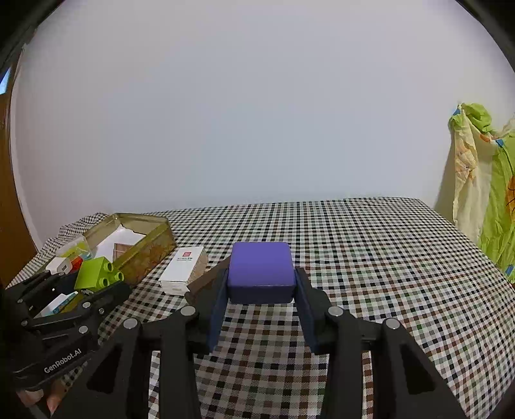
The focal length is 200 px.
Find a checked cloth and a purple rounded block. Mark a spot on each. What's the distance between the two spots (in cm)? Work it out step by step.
Checked cloth: at (383, 258), depth: about 27.1 cm
Purple rounded block: at (261, 274), depth: about 11.4 cm
Offset in the image plane: about 20.1 cm
Depth offset = 27.1 - 11.4 = 15.7 cm
Total distance = sqrt(offset in the image plane^2 + depth offset^2) = sqrt(20.1^2 + 15.7^2) = 25.5 cm
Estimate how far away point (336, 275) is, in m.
0.255
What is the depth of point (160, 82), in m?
0.375
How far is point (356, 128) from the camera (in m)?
0.399
